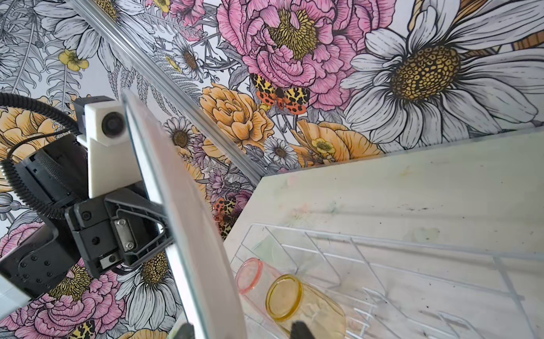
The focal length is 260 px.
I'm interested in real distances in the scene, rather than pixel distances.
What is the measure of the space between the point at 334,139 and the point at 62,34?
2.593ft

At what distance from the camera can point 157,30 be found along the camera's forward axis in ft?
2.260

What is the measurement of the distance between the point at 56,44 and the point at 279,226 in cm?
76.8

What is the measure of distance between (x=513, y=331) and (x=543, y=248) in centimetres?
9.5

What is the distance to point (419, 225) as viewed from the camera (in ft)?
1.407

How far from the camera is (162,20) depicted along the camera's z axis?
25.66 inches

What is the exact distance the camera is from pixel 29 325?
578 millimetres

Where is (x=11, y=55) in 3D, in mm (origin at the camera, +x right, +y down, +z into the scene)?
(-673, -279, 621)

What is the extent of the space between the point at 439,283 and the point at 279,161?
0.585 meters

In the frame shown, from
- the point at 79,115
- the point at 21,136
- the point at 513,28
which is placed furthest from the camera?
the point at 21,136

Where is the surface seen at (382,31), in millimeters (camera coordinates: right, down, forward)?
(164, -194, 435)

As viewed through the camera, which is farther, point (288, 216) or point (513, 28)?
point (288, 216)

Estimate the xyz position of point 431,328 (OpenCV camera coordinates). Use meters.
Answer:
(0.189, 0.180, 0.328)

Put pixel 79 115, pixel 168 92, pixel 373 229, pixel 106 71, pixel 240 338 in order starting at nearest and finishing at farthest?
pixel 240 338 → pixel 79 115 → pixel 373 229 → pixel 106 71 → pixel 168 92

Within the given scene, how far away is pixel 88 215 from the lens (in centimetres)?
20.6

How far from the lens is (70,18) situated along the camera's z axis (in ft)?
2.324

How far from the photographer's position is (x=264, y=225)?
731mm

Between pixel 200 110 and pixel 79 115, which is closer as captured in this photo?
pixel 79 115

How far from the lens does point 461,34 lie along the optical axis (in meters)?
0.393

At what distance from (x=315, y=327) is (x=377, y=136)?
398mm

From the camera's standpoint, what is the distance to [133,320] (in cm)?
71.8

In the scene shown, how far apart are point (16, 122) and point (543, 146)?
1037 millimetres
